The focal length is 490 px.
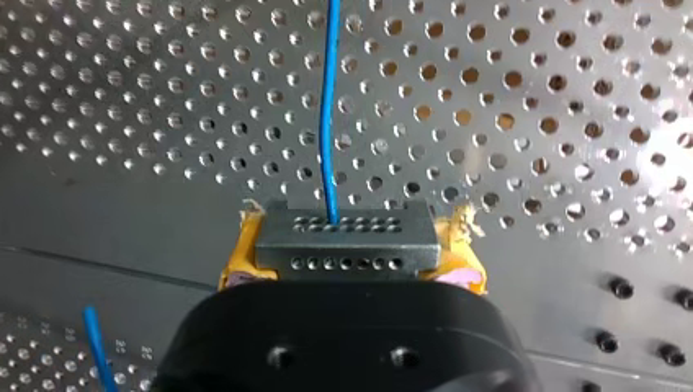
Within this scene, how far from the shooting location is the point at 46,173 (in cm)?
31.3

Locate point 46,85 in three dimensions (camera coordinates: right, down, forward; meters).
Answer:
(-0.183, -0.071, 0.301)

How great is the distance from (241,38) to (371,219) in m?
0.18

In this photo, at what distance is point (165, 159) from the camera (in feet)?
0.95

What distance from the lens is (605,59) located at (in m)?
0.22

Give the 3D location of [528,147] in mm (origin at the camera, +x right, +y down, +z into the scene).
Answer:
(90, -27, 240)

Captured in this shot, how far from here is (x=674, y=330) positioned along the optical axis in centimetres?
24.1

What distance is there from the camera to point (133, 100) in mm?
289

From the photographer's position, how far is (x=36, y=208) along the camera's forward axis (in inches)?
12.64

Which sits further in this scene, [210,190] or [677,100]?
[210,190]

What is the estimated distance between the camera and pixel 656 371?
24.7cm

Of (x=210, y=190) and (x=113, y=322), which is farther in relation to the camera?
(x=113, y=322)

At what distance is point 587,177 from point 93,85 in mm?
277

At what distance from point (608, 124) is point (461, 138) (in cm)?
6.7

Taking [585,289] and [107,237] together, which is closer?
[585,289]

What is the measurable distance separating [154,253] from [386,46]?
0.19 metres

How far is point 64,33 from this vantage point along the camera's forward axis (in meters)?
0.29
